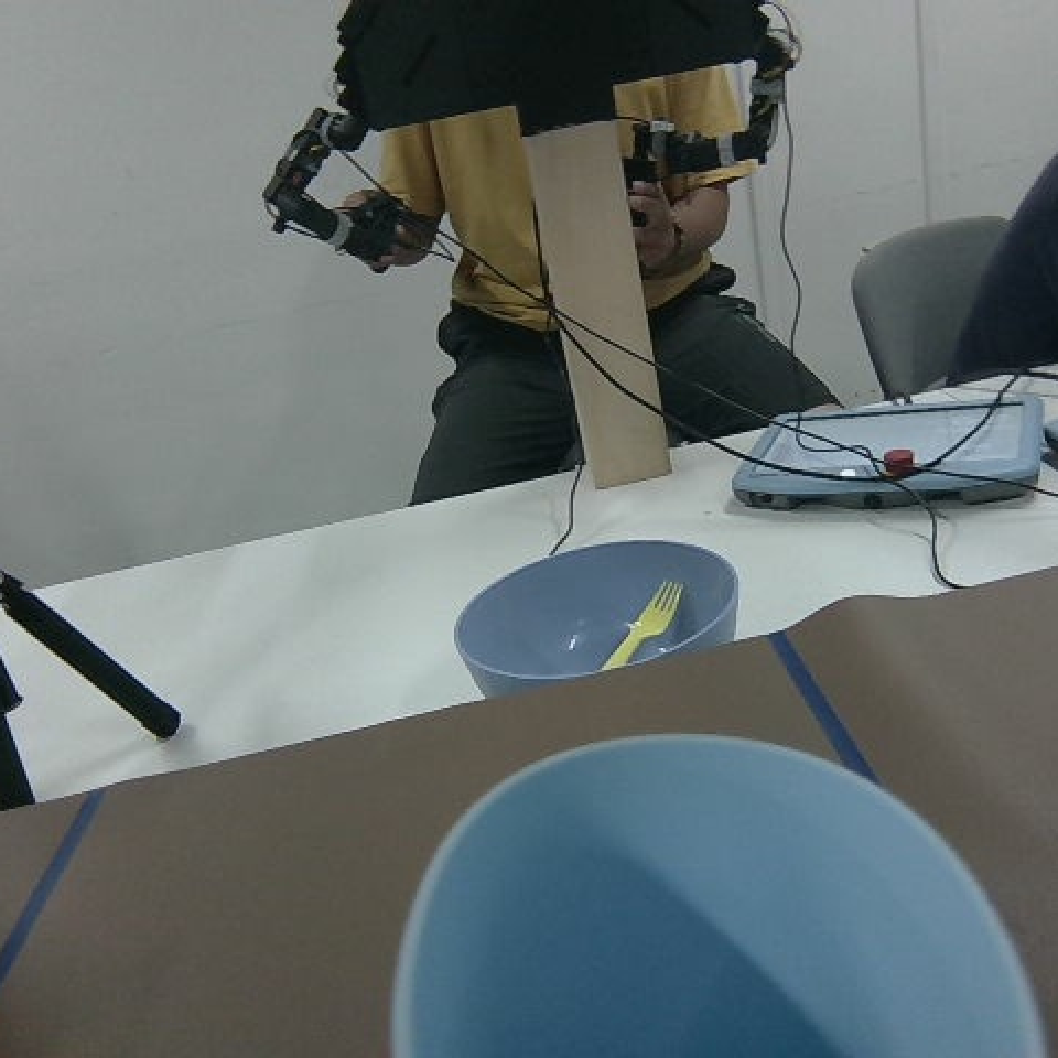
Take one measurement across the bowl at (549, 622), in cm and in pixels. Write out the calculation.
True size ≈ 19.4 cm
Opposite edges: (457, 641), (734, 576)
Size in the image = √((734 - 457)² + (641 - 576)²) = 285 px
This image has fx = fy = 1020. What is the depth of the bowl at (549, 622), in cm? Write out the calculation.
Depth = focal length × true size / size in the image = 1020 × 19.4 / 285 = 69.4 cm
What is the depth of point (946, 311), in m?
1.59
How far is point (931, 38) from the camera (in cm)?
231.7
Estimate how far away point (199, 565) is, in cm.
119.6
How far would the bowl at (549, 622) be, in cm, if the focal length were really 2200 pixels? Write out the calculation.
Depth = focal length × true size / size in the image = 2200 × 19.4 / 285 = 149.8 cm
